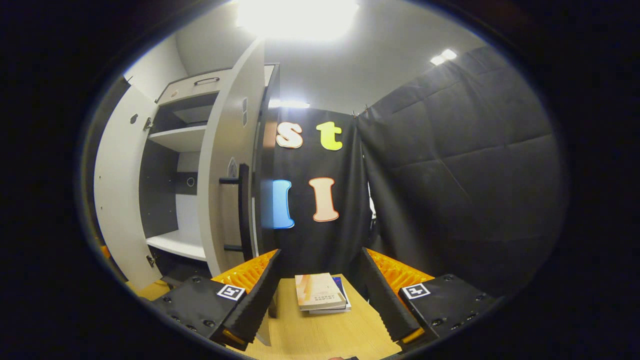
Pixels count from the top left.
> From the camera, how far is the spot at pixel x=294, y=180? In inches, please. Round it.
About 36 inches.
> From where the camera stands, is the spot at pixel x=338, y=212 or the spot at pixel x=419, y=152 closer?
The spot at pixel x=419, y=152.
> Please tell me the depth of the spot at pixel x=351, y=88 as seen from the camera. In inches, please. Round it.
About 46 inches.
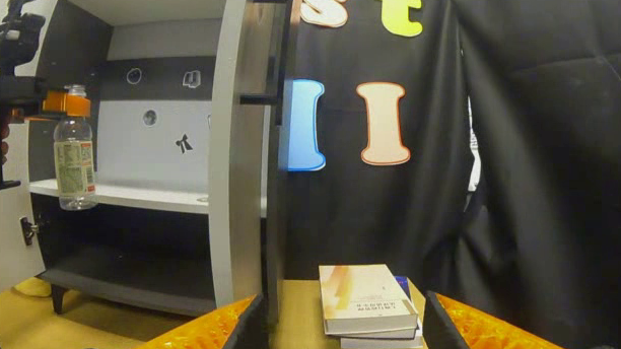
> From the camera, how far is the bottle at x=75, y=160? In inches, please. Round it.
About 15 inches.
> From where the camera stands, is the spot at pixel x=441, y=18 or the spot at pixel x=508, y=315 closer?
The spot at pixel x=508, y=315.
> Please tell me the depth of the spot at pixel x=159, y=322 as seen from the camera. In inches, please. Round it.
About 23 inches.
